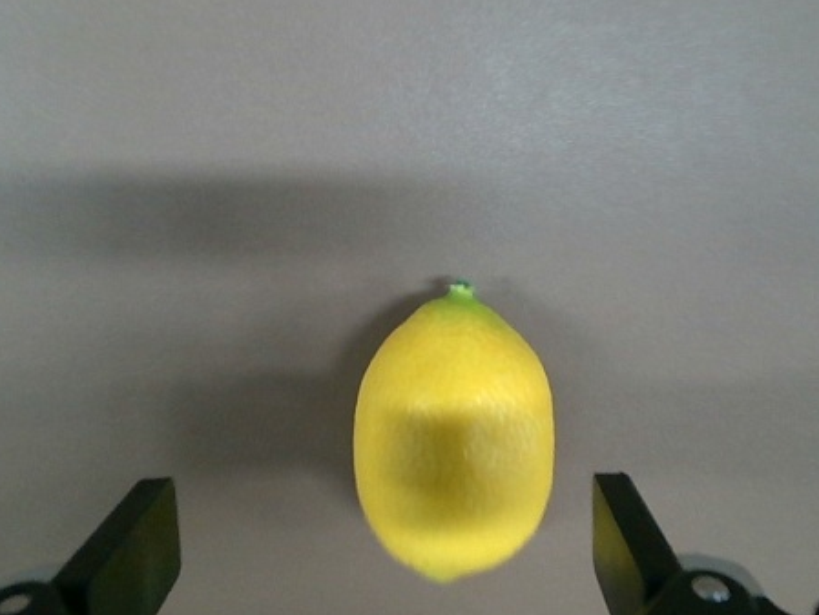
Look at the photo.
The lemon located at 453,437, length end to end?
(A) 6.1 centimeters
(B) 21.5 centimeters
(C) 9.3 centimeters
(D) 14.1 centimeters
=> C
